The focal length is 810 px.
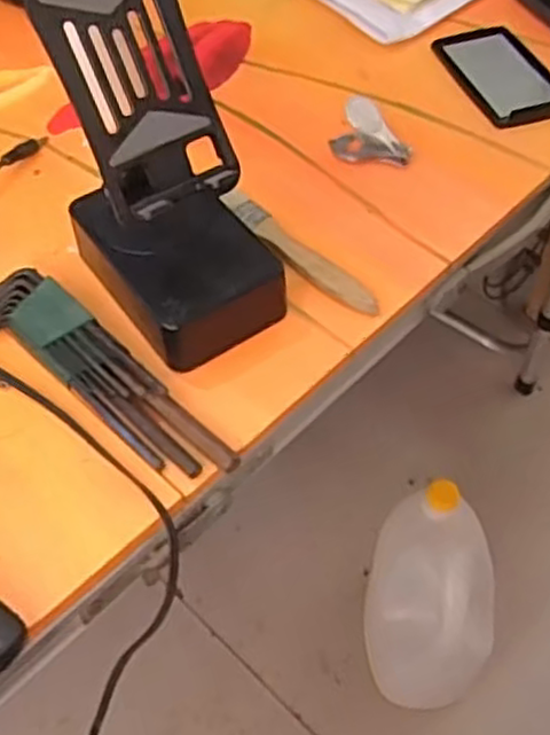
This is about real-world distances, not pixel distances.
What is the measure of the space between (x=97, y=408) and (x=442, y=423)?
71.7cm

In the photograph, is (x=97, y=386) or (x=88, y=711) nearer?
(x=97, y=386)

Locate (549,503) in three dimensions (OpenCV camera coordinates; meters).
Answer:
(0.340, 0.169, 1.000)

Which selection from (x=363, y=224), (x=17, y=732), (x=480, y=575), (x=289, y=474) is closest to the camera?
(x=363, y=224)

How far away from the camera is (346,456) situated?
102.1cm

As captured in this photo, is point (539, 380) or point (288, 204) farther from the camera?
point (539, 380)

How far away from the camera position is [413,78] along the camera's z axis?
579 mm

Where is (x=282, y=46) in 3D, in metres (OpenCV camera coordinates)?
(0.006, -0.247, 0.611)

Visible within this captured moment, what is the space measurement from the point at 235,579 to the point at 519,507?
36.5 cm

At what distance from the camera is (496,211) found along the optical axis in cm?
49.4

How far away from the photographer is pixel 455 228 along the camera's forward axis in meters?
0.490

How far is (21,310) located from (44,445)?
82 mm

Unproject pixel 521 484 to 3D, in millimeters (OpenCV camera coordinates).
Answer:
(312, 147, 1020)

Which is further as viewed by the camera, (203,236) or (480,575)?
(480,575)

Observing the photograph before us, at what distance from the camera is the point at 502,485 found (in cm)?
102.7

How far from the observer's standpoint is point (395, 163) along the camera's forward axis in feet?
1.721

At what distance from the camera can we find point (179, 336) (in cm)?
41.7

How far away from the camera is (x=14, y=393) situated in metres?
0.424

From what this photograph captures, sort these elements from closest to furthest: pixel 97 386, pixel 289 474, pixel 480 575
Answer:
pixel 97 386 < pixel 480 575 < pixel 289 474

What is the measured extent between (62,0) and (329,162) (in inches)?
8.91

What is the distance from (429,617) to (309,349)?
0.363 metres

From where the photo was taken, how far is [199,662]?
83.6cm

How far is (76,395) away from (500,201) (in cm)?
28.2
